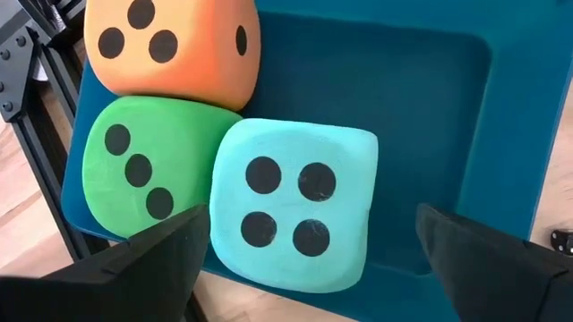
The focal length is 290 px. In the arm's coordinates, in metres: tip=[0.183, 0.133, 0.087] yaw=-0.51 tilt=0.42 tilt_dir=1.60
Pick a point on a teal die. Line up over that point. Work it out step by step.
Teal die: pixel (292, 206)
Spot straight below the gripper: (320, 207)
Gap right in the image ≈ -0.013 m
Gap up in the image ≈ 0.001 m
Image right, in the arm's axes = (cos(yaw), sin(yaw)) = (cos(-0.51), sin(-0.51)) = (0.873, -0.488)
Image up, in the arm's axes = (-sin(yaw), cos(yaw)) = (0.488, 0.873)
Move = gap right × image right + gap up × image up = -0.013 × (0.873, -0.488) + 0.001 × (0.488, 0.873) = (-0.011, 0.007) m
New position = tip + move = (0.183, 0.133) + (-0.011, 0.007) = (0.172, 0.140) m
Distance to move = √((-0.011)² + 0.007²) = 0.013 m
Already lined up (within 0.02 m)? 0.013 < 0.02, so yes
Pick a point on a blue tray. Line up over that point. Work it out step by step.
Blue tray: pixel (430, 106)
Spot straight below the gripper: (320, 207)
Gap right in the image ≈ 0.063 m
Gap up in the image ≈ 0.057 m
Image right, in the arm's axes = (cos(yaw), sin(yaw)) = (cos(-0.51), sin(-0.51)) = (0.873, -0.488)
Image up, in the arm's axes = (-sin(yaw), cos(yaw)) = (0.488, 0.873)
Move = gap right × image right + gap up × image up = 0.063 × (0.873, -0.488) + 0.057 × (0.488, 0.873) = (0.083, 0.019) m
New position = tip + move = (0.183, 0.133) + (0.083, 0.019) = (0.266, 0.152) m
Distance to move = √(0.083² + 0.019²) = 0.085 m
Already lined up (within 0.02 m)? 0.085 ≥ 0.02, so no
